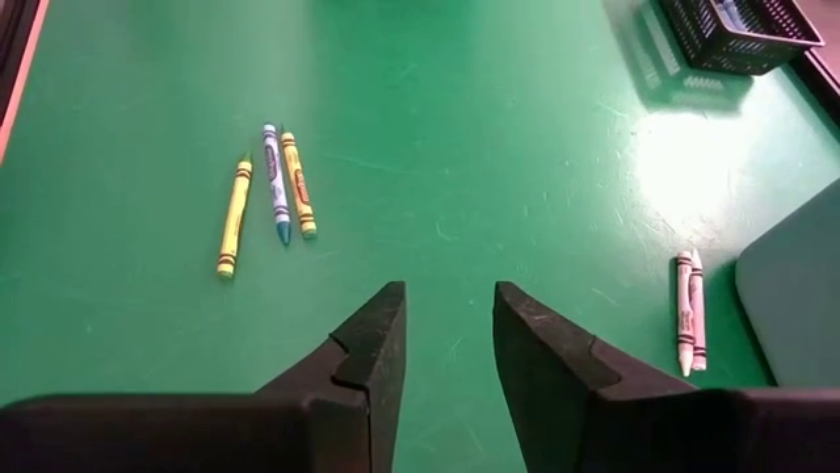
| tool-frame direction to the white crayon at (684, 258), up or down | down |
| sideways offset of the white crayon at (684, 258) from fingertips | right: 0.184 m |
